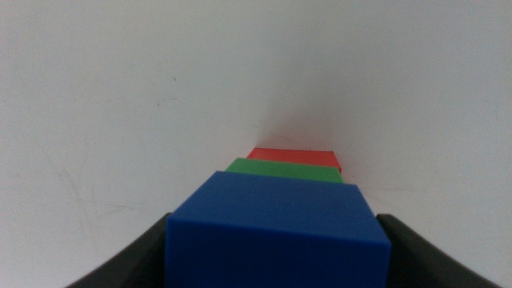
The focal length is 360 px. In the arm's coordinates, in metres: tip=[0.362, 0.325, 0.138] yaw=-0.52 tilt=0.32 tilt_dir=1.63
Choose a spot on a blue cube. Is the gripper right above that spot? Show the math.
Blue cube: pixel (275, 228)
Going straight down, the gripper lands at: (276, 239)
Error right in the picture: about 0.003 m
Error up in the picture: about 0.015 m
Picture right, in the arm's axes = (cos(yaw), sin(yaw)) = (cos(-0.52), sin(-0.52)) = (0.868, -0.497)
Picture up, in the arm's axes = (-sin(yaw), cos(yaw)) = (0.497, 0.868)
Move = error right * picture right + error up * picture up = 0.003 * (0.868, -0.497) + 0.015 * (0.497, 0.868) = (0.010, 0.012) m
Goal = tip + move = (0.362, 0.325) + (0.010, 0.012) = (0.372, 0.337) m
Distance to move = sqrt(0.010^2 + 0.012^2) = 0.016 m
Lined up (within 0.02 m)? 0.016 < 0.02, so yes
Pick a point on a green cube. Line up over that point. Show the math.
Green cube: pixel (285, 170)
Going straight down, the gripper lands at: (276, 239)
Error right in the picture: about -0.003 m
Error up in the picture: about 0.014 m
Picture right, in the arm's axes = (cos(yaw), sin(yaw)) = (cos(-0.52), sin(-0.52)) = (0.868, -0.497)
Picture up, in the arm's axes = (-sin(yaw), cos(yaw)) = (0.497, 0.868)
Move = error right * picture right + error up * picture up = -0.003 * (0.868, -0.497) + 0.014 * (0.497, 0.868) = (0.004, 0.014) m
Goal = tip + move = (0.362, 0.325) + (0.004, 0.014) = (0.366, 0.339) m
Distance to move = sqrt(0.004^2 + 0.014^2) = 0.015 m
Already lined up (within 0.02 m)? 0.015 < 0.02, so yes
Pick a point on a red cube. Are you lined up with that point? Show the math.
Red cube: pixel (295, 156)
Going straight down, the gripper lands at: (276, 239)
Error right in the picture: about -0.001 m
Error up in the picture: about 0.016 m
Picture right, in the arm's axes = (cos(yaw), sin(yaw)) = (cos(-0.52), sin(-0.52)) = (0.868, -0.497)
Picture up, in the arm's axes = (-sin(yaw), cos(yaw)) = (0.497, 0.868)
Move = error right * picture right + error up * picture up = -0.001 * (0.868, -0.497) + 0.016 * (0.497, 0.868) = (0.007, 0.014) m
Goal = tip + move = (0.362, 0.325) + (0.007, 0.014) = (0.369, 0.339) m
Distance to move = sqrt(0.007^2 + 0.014^2) = 0.016 m
Lined up (within 0.02 m)? 0.016 < 0.02, so yes
